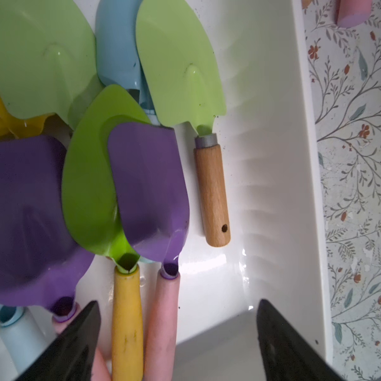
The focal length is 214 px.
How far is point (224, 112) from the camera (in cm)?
18.0
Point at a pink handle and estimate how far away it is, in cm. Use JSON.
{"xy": [164, 313], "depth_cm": 15.3}
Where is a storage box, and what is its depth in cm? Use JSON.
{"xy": [269, 164], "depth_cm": 16.5}
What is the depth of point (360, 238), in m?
0.256
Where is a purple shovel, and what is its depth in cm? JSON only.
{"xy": [150, 191], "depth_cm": 13.3}
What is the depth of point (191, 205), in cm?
18.7
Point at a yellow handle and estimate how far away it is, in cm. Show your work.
Pixel: (126, 313)
Edge pixels: (112, 323), (142, 323)
Size in pixels = 142 - 112 = 30 px
Real size ≈ 2.0 cm
Depth = focal length × real size / size in pixels = 214 × 2.0 / 30 = 14.3 cm
